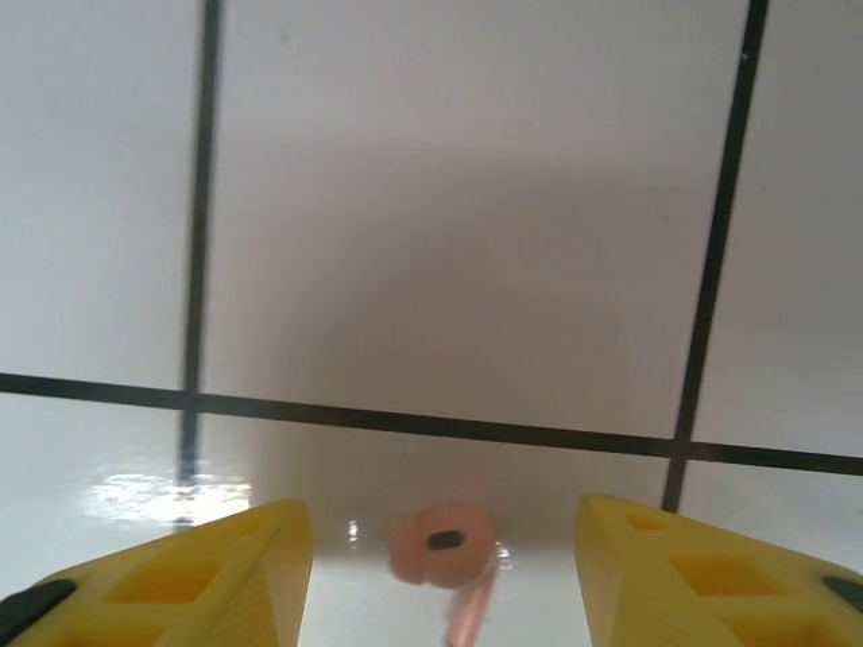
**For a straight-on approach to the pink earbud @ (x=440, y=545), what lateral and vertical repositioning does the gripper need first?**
Left: 0 mm, then down: 8 mm

